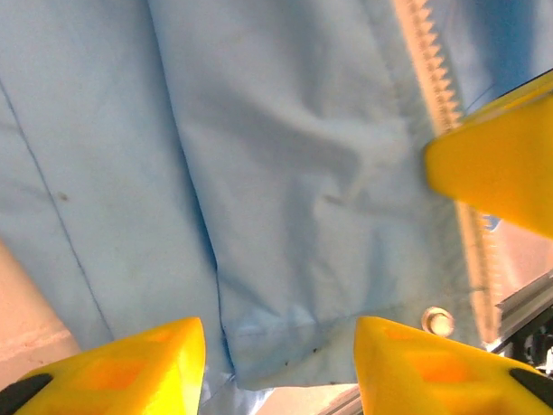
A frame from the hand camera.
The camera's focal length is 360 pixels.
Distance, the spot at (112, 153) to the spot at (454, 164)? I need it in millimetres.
107 millimetres
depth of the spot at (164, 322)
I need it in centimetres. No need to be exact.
14 centimetres
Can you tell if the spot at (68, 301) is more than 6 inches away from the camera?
No
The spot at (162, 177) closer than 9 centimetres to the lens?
No
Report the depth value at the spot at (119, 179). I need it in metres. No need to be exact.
0.12 metres
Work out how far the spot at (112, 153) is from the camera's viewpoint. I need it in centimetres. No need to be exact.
12 centimetres
